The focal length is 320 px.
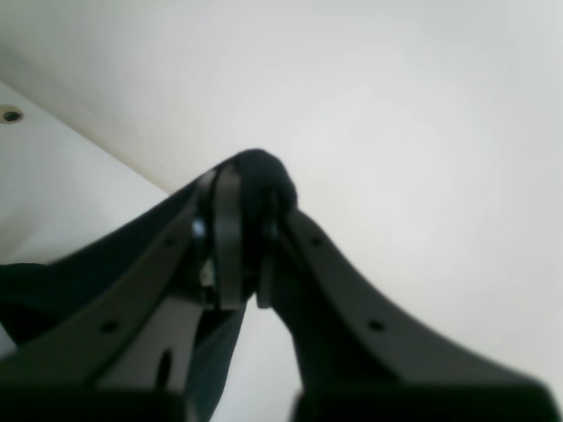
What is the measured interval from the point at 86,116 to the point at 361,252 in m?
0.739

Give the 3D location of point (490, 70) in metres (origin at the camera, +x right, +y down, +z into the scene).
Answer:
(0.279, -0.190, 0.465)

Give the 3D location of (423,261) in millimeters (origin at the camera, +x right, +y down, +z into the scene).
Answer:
(262, 95, 631)

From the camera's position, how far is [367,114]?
54.3cm

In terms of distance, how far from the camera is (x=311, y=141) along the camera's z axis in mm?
596

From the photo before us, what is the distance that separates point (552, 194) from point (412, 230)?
0.196 meters

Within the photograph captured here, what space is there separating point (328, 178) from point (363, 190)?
67 mm

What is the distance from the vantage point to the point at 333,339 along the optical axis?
6.6 centimetres

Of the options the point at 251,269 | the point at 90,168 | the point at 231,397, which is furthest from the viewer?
the point at 90,168

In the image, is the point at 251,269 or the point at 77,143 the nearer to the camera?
the point at 251,269

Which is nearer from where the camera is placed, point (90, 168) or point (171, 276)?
point (171, 276)

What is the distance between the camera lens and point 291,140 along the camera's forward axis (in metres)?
0.610

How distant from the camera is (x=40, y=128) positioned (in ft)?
2.250

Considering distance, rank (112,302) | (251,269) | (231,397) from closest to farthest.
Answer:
(112,302)
(251,269)
(231,397)

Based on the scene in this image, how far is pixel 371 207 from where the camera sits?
0.617 meters

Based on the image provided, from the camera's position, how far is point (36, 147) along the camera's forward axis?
0.644m

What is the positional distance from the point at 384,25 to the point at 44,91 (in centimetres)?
82.9

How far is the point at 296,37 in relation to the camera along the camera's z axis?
523 millimetres

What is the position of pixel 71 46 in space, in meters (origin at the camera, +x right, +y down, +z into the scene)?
(-0.480, -0.378, 0.684)

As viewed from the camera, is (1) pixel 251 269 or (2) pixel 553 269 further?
(2) pixel 553 269

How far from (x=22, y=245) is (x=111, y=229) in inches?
5.63

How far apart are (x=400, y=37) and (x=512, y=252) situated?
388 mm

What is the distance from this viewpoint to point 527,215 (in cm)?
53.5
